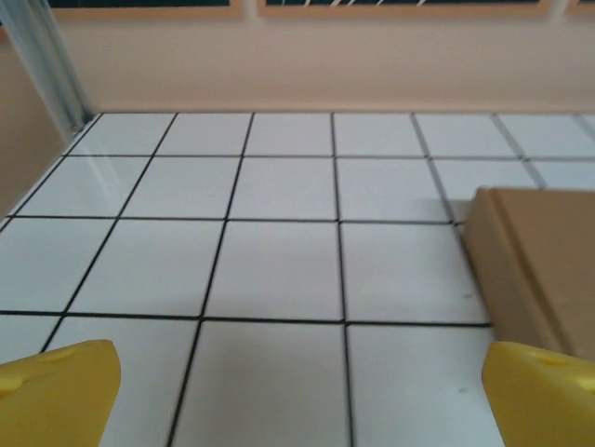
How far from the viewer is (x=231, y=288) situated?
0.27 meters

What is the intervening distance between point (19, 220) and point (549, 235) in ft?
1.41

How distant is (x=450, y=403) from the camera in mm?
211

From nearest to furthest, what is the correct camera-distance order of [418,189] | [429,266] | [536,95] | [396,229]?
[429,266]
[396,229]
[418,189]
[536,95]

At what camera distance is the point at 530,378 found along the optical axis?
78mm

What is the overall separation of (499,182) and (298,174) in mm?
198

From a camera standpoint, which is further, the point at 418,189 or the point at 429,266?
the point at 418,189

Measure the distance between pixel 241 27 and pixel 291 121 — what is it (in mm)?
126

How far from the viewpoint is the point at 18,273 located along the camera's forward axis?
0.943 feet

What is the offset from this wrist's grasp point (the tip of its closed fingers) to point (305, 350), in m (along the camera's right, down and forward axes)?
(0.005, 0.046, 0.144)

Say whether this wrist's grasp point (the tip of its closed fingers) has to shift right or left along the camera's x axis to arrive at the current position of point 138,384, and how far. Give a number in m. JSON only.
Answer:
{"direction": "left", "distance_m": 0.097}

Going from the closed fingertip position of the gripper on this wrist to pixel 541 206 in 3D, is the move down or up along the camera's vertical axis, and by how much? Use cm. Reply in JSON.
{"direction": "up", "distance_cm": 4.8}

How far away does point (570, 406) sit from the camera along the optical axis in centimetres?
6.7

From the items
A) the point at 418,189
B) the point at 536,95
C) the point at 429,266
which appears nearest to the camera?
the point at 429,266

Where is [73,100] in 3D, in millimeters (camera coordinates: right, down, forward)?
(-301, -170, 494)

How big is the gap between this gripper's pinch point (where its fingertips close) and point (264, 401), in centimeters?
14.1

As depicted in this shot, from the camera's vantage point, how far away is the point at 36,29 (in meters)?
0.43

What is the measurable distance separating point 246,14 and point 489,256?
0.37 m

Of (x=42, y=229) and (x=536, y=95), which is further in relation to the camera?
(x=536, y=95)

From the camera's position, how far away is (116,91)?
19.62 inches

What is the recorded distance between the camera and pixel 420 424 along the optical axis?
20.4cm

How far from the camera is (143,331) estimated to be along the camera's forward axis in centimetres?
24.9

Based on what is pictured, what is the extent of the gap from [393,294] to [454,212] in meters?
0.11

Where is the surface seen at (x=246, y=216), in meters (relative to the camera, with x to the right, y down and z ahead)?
(-0.044, -0.008, 0.330)

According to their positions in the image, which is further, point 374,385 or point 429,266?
point 429,266

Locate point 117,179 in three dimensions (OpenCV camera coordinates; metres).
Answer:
(-0.182, -0.047, 0.375)

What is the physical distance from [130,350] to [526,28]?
0.52 m
